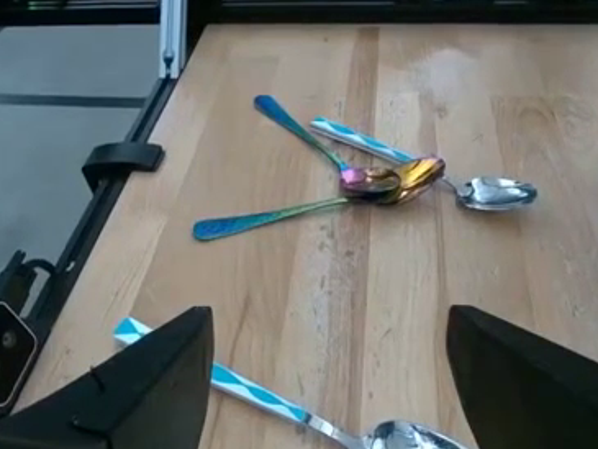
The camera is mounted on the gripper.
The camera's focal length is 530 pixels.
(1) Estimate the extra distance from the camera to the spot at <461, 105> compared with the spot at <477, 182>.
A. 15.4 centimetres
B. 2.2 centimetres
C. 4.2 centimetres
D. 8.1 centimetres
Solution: D
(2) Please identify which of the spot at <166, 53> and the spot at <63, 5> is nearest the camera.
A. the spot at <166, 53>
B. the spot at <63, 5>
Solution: A
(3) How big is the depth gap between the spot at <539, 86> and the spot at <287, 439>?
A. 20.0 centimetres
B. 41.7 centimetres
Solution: A
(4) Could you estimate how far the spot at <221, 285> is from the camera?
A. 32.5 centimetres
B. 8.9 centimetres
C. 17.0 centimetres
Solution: A
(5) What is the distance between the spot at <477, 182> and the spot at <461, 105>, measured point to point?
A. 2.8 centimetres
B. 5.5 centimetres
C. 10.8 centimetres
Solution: C
